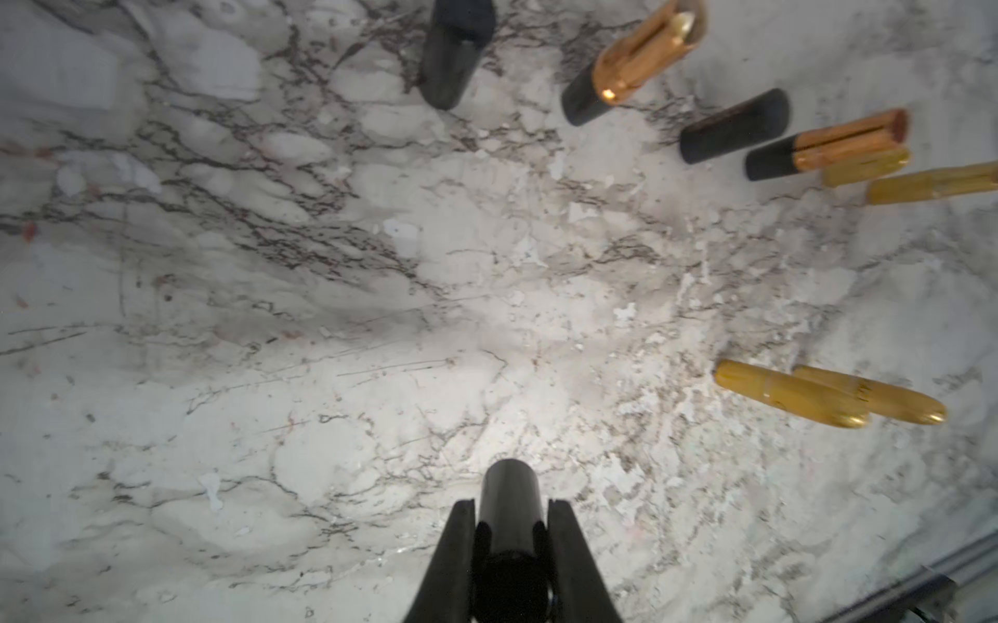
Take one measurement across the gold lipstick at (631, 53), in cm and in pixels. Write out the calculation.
True size ≈ 1.8 cm
Endpoints: (619, 38), (650, 78)
Size in the image = √((650 − 619)² + (78 − 38)²) = 51 px
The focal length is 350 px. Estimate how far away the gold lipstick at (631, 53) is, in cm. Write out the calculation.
Depth = focal length × true size ÷ size in the image = 350 × 1.8 ÷ 51 = 12.4 cm
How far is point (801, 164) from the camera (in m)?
0.19
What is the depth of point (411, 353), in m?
0.16
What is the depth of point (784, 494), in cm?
27.4
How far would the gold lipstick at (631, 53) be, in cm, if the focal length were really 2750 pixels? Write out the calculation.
Depth = focal length × true size ÷ size in the image = 2750 × 1.8 ÷ 51 = 97.1 cm
